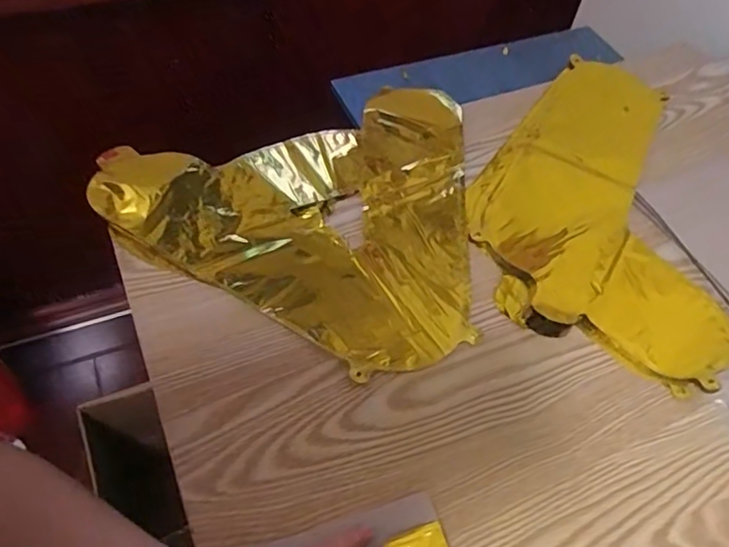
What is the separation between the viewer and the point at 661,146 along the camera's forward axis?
0.65 m

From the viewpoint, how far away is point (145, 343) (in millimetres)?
465

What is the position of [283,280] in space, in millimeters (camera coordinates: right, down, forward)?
(-72, 6, 506)

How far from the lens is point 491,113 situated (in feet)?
2.20

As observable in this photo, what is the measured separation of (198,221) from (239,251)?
0.169 ft

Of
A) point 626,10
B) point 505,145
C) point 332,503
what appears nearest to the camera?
point 332,503

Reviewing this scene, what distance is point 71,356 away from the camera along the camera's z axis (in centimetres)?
134.0

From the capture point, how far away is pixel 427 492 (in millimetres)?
409

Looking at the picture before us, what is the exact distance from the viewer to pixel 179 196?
1.816 ft

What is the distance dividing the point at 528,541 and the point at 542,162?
0.39 meters

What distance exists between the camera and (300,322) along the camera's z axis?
1.570 feet

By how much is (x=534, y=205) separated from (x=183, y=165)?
1.171 ft

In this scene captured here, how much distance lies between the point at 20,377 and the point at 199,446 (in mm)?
1138

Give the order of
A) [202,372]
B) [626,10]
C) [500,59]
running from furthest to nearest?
[626,10] > [500,59] > [202,372]

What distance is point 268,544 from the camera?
1.254 ft

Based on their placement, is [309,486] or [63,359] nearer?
[309,486]

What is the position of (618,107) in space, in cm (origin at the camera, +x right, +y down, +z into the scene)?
(30.1, -19.7, 68.2)

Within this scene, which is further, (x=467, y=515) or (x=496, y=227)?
(x=496, y=227)

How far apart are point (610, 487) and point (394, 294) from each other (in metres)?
0.22

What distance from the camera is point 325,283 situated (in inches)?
19.73

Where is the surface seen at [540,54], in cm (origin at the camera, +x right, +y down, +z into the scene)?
(24.3, -30.2, 79.4)

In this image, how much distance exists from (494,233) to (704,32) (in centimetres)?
95.2

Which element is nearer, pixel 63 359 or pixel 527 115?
pixel 527 115
